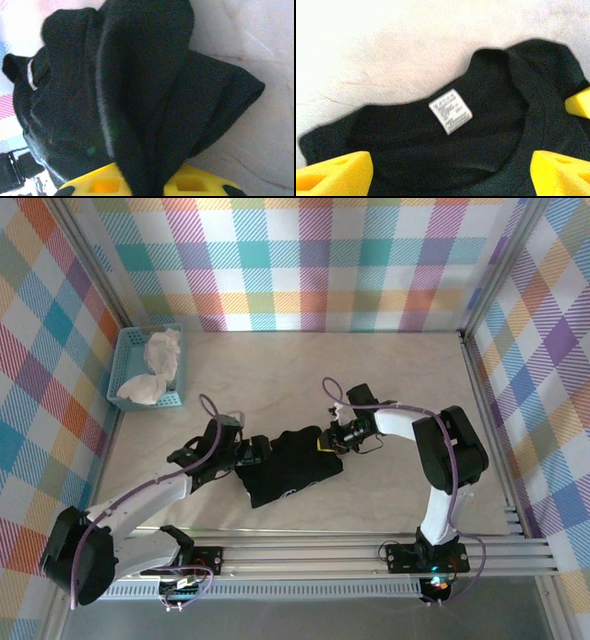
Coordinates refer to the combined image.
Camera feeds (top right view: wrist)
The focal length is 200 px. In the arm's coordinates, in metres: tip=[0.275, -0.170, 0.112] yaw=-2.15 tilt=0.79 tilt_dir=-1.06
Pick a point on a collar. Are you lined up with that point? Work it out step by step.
Collar: pixel (453, 167)
Where the gripper would land, going straight down: (408, 149)
Gap right in the picture ≈ 0.038 m
Gap up in the picture ≈ -0.016 m
Picture right, in the arm's axes = (cos(yaw), sin(yaw)) = (cos(-2.15), sin(-2.15)) = (-0.547, -0.837)
Picture up, in the arm's axes = (-sin(yaw), cos(yaw)) = (0.837, -0.547)
Move = gap right × picture right + gap up × picture up = 0.038 × (-0.547, -0.837) + (-0.016) × (0.837, -0.547) = (-0.034, -0.023) m
New position = tip + move = (0.275, -0.170) + (-0.034, -0.023) = (0.241, -0.193) m
Distance to move = √((-0.034)² + (-0.023)²) = 0.041 m
Lined up (within 0.02 m)? 0.041 ≥ 0.02, so no
